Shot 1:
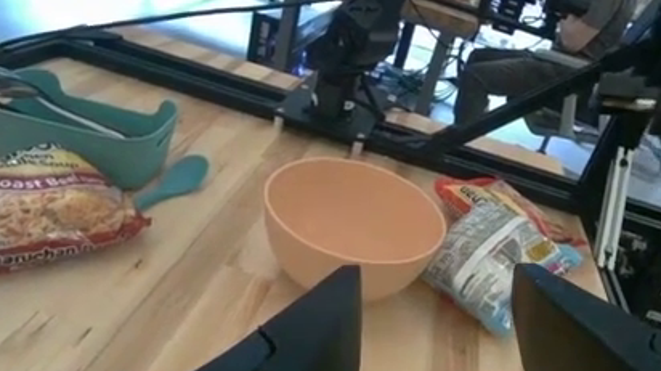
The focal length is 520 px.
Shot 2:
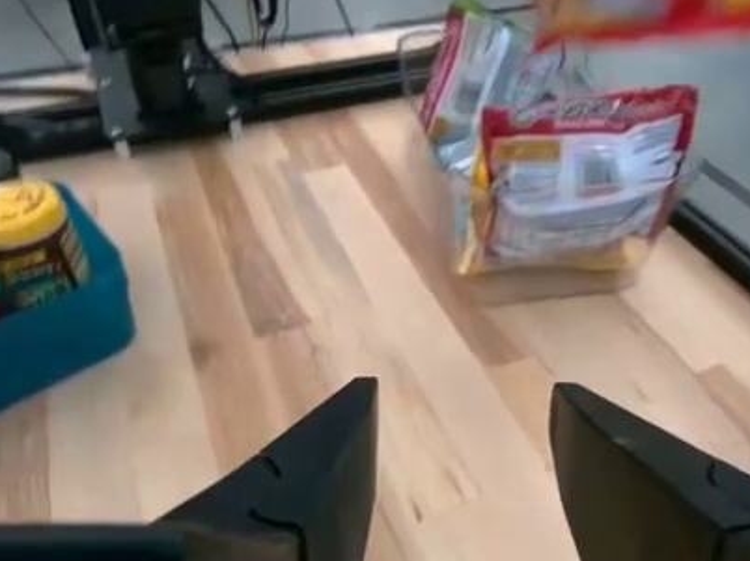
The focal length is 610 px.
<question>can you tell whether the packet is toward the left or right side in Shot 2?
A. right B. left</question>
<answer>A. right</answer>
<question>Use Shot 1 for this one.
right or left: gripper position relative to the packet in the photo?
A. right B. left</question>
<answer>A. right</answer>
